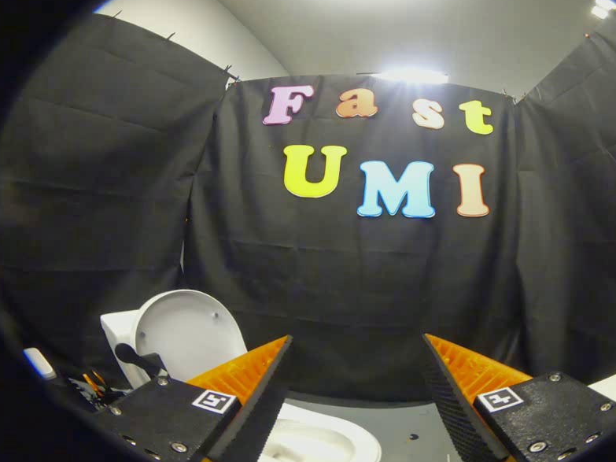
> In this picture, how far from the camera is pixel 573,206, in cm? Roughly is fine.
52 cm
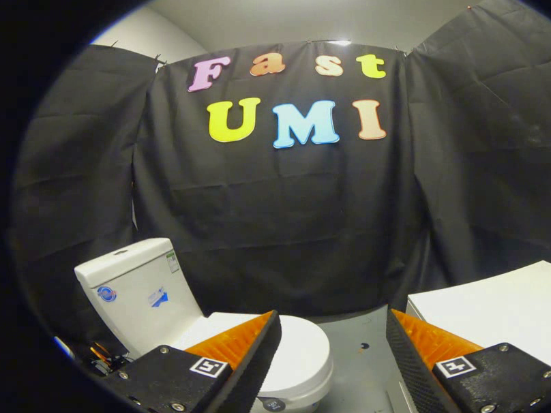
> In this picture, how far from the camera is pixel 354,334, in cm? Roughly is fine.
77 cm
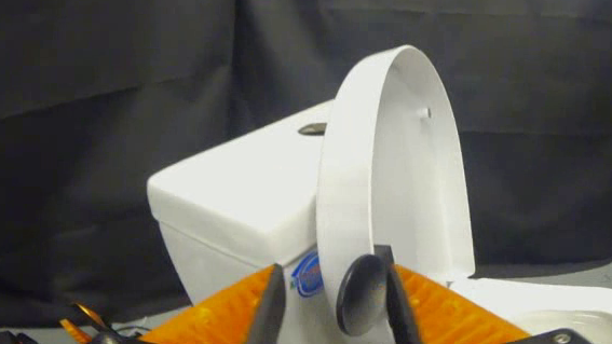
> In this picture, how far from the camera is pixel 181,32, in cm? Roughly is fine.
83 cm
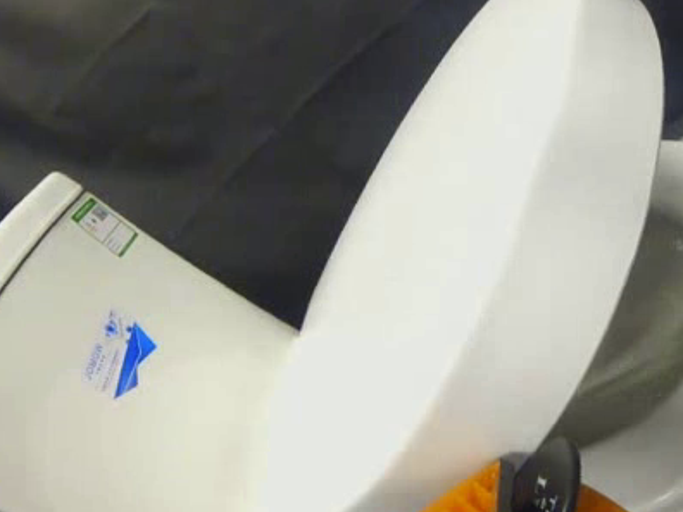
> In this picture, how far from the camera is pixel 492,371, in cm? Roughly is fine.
12 cm
